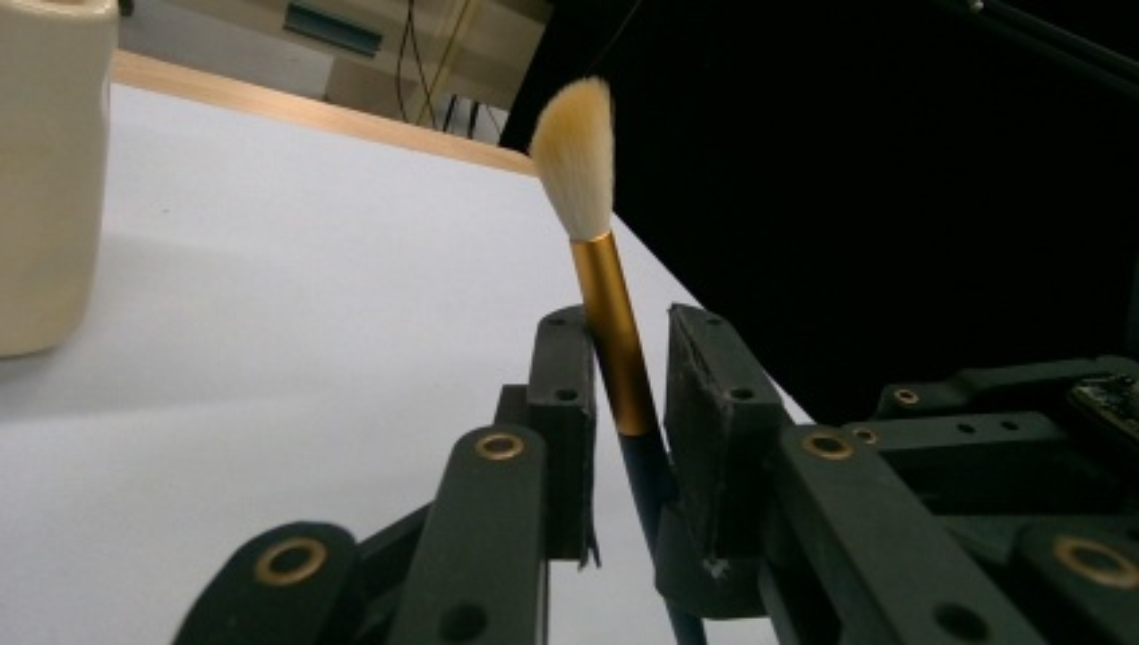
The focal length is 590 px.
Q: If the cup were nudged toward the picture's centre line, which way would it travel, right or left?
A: right
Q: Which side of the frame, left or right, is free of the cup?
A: right
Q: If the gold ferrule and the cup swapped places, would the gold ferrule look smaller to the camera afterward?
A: yes
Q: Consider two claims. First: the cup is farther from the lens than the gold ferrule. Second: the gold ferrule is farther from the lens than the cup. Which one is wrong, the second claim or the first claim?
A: the second claim
